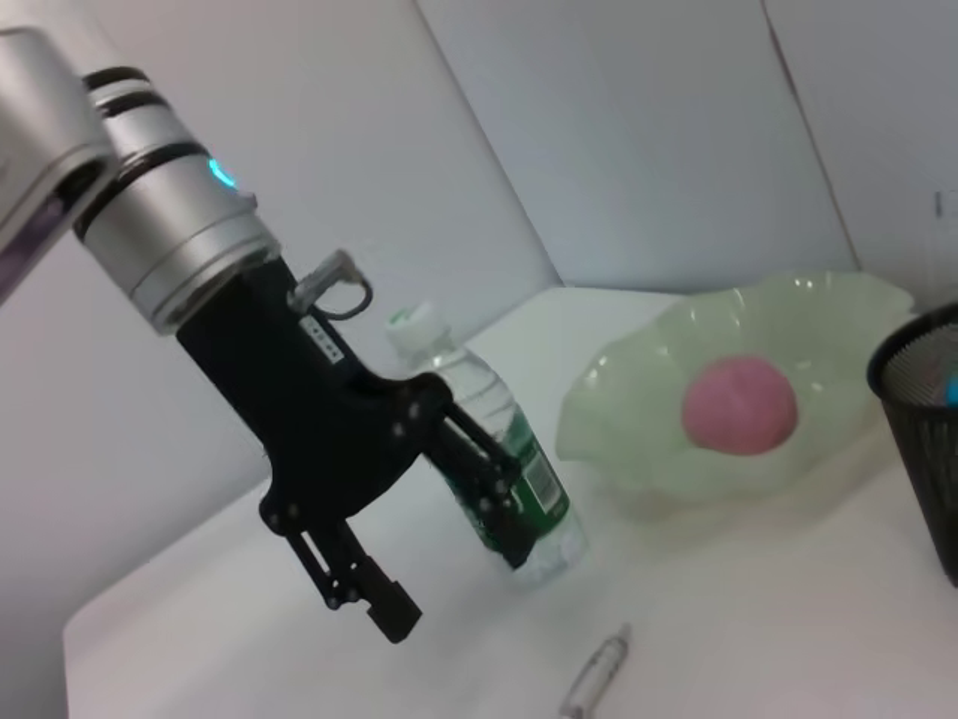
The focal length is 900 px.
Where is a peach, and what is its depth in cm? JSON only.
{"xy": [738, 405], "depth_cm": 51.0}
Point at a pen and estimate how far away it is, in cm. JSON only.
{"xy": [595, 674], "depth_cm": 43.4}
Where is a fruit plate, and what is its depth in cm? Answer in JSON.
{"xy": [838, 307], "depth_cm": 56.9}
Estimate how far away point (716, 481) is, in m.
0.488
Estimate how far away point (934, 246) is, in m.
0.582
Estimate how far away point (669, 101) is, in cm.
69.9
